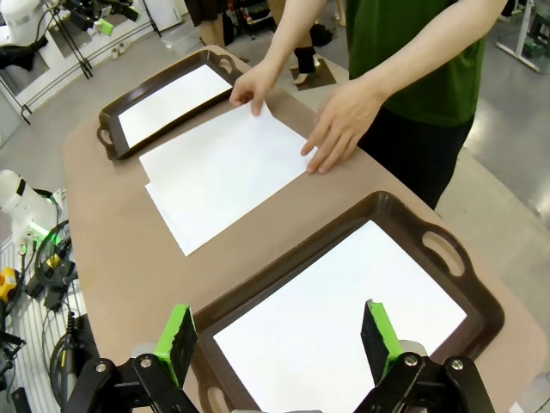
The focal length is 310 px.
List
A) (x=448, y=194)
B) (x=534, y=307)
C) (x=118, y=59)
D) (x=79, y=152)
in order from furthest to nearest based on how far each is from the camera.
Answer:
(x=118, y=59)
(x=448, y=194)
(x=534, y=307)
(x=79, y=152)

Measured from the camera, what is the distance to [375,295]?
16.04 inches

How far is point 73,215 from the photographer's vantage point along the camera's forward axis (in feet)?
2.04

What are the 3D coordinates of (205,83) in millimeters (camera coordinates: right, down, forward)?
(-193, -362, 776)

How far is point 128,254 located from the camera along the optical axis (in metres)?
0.53

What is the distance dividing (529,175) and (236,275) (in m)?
1.86

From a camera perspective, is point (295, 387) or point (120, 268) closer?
point (295, 387)

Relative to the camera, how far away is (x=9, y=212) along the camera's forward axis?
2.191 ft

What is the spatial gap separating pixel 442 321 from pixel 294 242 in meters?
0.25

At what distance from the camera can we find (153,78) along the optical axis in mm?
820

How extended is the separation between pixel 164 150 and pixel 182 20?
13.248 feet

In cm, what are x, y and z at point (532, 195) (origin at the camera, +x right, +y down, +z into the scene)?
(145.4, -11.8, 133.3)

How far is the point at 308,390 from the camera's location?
0.36 m

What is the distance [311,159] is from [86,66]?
4.42 meters

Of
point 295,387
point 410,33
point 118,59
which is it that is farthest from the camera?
point 118,59

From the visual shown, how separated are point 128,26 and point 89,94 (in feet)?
4.05

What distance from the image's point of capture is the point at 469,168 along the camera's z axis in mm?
1506

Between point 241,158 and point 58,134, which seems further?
point 58,134

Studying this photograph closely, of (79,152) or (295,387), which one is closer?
(295,387)

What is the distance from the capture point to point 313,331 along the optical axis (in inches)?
15.69

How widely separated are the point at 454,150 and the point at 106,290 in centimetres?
82.9

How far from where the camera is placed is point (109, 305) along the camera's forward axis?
48.2cm

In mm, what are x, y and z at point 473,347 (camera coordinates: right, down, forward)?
(264, 175, 331)
